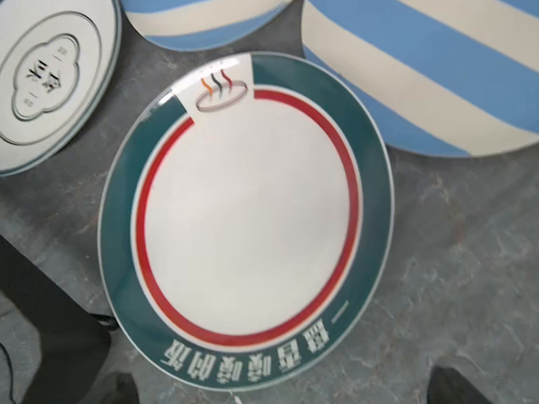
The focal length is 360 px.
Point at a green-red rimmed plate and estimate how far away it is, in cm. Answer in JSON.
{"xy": [246, 218], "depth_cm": 24.5}
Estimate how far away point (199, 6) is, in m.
0.310
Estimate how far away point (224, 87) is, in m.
0.267
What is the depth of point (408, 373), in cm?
19.9
